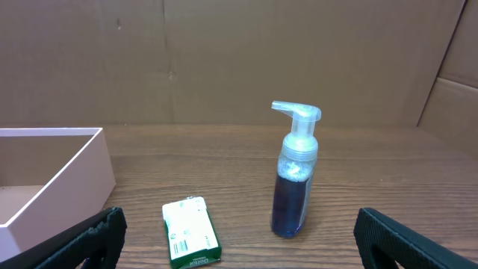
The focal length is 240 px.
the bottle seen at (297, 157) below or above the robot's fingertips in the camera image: Above.
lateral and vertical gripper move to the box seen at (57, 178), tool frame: 0.189 metres to the left / 0.076 metres down.
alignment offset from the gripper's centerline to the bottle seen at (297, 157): 0.069 metres to the right / 0.070 metres down.
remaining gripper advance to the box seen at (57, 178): 0.135 metres.
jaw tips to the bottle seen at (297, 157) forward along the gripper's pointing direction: 0.173 metres.
